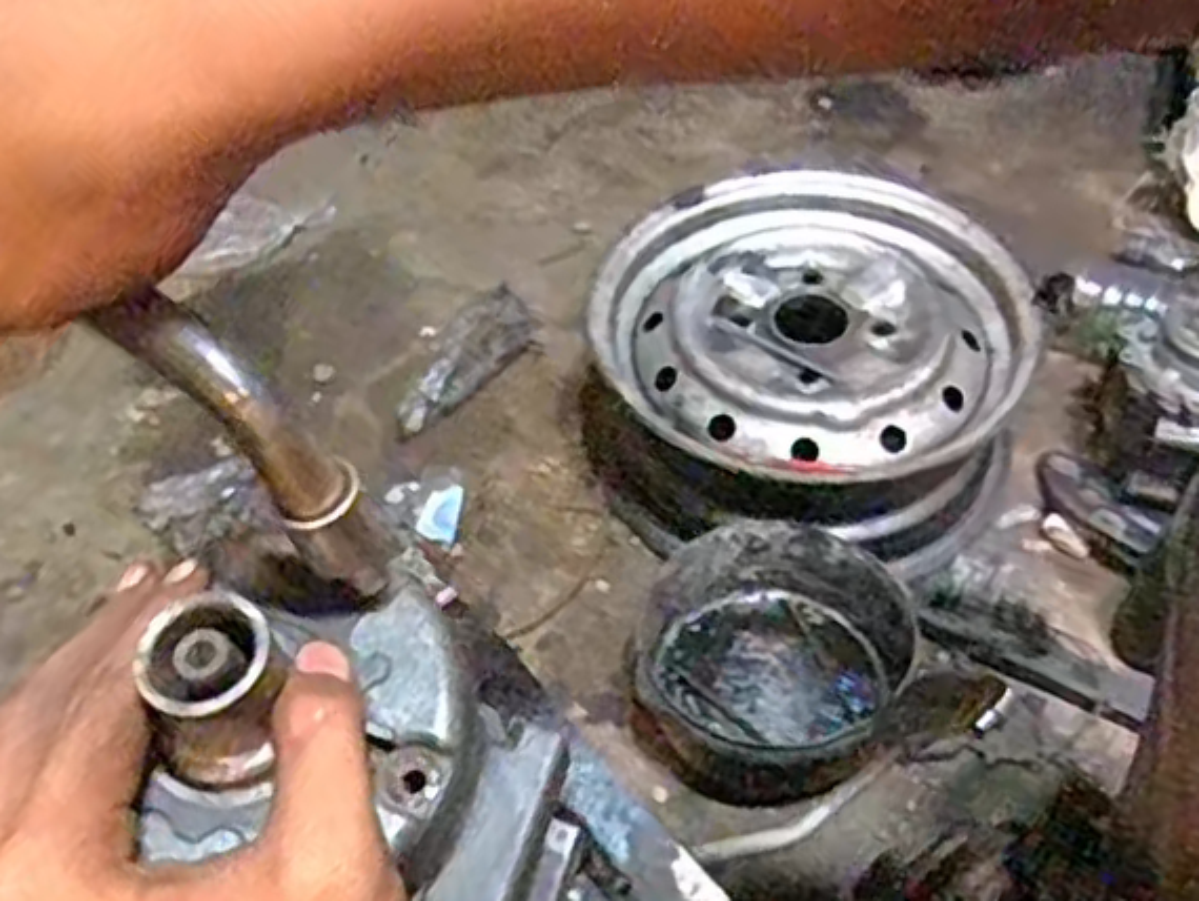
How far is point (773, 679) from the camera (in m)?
0.849
